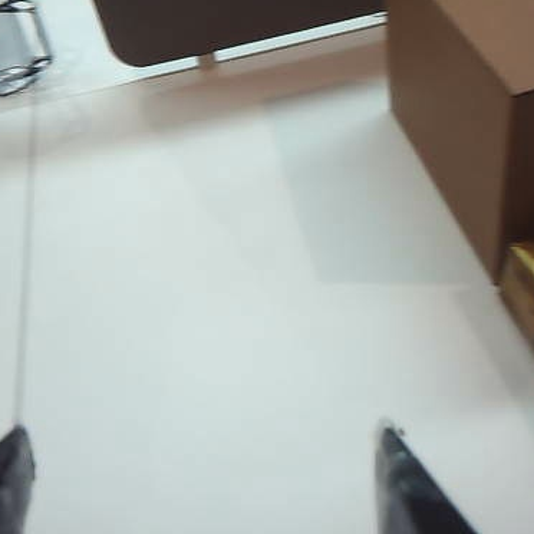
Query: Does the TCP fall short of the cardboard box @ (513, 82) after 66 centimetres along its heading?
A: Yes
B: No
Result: B
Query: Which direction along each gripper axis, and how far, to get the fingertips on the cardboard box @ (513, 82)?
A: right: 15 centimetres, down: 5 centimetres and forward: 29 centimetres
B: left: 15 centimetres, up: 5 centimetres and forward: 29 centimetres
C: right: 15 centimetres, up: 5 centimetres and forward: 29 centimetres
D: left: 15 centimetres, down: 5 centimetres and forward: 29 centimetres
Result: A
